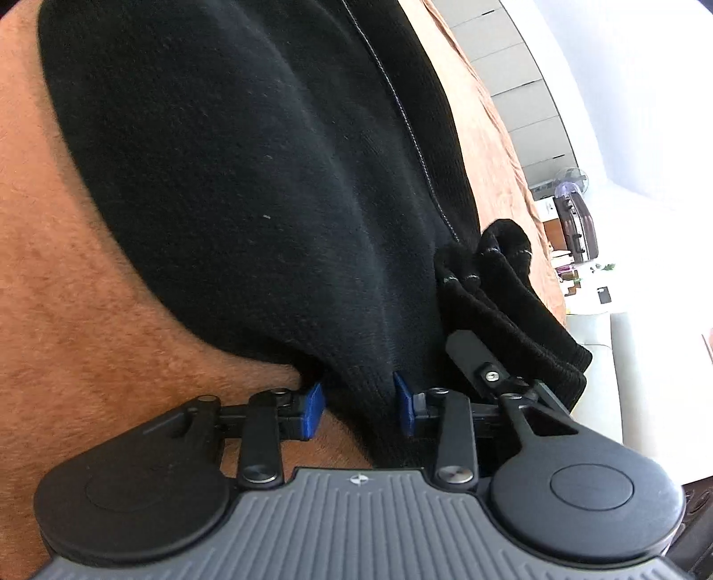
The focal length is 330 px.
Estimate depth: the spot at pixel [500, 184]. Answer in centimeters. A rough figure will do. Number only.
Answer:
65
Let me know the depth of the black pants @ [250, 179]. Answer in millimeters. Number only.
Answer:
98
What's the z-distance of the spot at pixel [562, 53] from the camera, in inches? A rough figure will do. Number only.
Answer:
78
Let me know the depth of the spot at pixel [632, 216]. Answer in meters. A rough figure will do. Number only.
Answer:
1.98
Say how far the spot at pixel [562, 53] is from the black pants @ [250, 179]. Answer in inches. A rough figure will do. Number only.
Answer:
135
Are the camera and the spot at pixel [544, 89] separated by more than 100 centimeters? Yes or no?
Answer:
Yes
